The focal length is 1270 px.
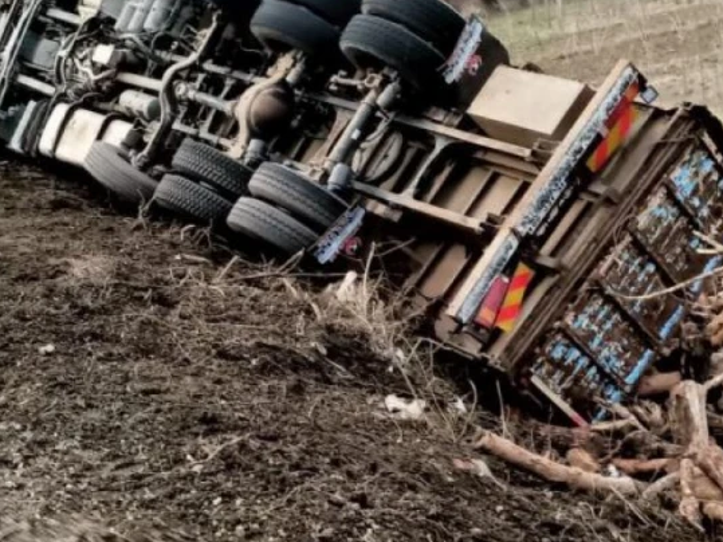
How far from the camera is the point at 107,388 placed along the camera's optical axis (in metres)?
5.53

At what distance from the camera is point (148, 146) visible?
346 inches

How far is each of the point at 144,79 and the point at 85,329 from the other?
3.58 m

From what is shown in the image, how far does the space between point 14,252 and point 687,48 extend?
10950mm

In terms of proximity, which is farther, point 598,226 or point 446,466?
point 598,226

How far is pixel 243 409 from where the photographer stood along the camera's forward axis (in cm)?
539

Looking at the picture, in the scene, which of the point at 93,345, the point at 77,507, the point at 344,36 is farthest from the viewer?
the point at 344,36

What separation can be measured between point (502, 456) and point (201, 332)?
1687 mm

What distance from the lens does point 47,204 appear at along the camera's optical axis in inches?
379

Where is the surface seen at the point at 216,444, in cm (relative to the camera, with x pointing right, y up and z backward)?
(-58, -69, -503)

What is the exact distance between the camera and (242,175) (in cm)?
785

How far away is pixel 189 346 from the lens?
617 cm

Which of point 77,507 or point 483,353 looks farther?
point 483,353

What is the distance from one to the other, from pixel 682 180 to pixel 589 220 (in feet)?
2.03

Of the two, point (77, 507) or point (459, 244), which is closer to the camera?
point (77, 507)

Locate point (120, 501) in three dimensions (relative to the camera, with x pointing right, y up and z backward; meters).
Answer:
(-0.88, -0.84, -4.59)

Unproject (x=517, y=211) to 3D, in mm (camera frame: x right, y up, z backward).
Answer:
(774, 299, -6427)

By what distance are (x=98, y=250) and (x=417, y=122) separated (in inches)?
87.6

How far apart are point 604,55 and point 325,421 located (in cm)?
1309

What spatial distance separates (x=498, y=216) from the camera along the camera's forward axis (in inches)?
261

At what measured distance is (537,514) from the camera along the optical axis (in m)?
4.97

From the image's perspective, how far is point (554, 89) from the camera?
6.91 m

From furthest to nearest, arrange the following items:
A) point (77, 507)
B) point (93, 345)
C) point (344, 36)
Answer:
point (344, 36) > point (93, 345) > point (77, 507)
